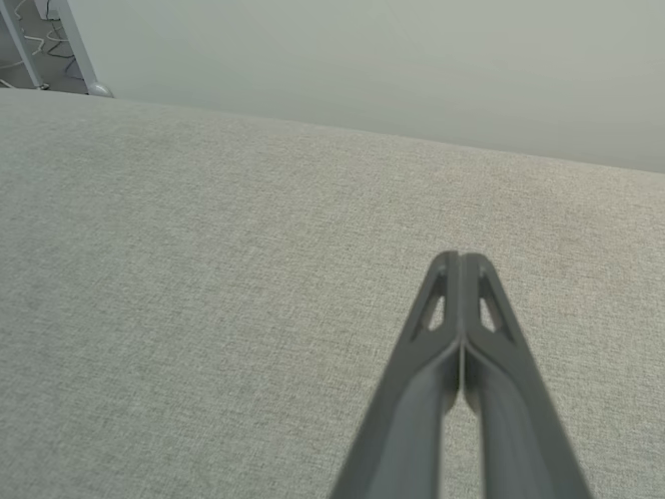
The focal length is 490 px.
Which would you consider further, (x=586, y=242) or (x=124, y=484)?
(x=586, y=242)

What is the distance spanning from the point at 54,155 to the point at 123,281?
182mm

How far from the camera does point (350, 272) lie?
1.003ft

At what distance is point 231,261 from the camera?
0.323 m

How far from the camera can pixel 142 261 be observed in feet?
1.080

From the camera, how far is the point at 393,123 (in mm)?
680

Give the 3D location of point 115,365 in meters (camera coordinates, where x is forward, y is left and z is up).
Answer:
(0.275, 0.105, -0.057)

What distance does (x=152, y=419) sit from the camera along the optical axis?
0.824 ft

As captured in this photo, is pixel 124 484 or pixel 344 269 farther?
pixel 344 269

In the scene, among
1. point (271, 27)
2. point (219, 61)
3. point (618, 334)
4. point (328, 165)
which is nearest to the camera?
point (618, 334)

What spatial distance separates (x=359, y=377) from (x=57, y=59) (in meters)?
1.775

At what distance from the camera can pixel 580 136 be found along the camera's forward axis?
1.884ft

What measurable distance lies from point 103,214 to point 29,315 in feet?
0.287

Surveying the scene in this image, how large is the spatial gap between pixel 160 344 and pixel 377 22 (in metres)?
0.478

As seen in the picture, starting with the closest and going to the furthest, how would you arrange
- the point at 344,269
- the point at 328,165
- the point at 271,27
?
the point at 344,269, the point at 328,165, the point at 271,27

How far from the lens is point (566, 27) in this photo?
1.646ft

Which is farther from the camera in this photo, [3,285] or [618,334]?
[3,285]

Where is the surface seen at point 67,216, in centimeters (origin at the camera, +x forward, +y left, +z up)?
(37.3, 17.5, 2.3)

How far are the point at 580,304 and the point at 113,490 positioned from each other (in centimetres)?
24.6

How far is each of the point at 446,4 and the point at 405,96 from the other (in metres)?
0.134

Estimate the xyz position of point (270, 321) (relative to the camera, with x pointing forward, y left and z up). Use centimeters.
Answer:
(28.4, 3.2, -3.9)

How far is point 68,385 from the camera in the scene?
27.0 centimetres

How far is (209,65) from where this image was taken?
751 millimetres
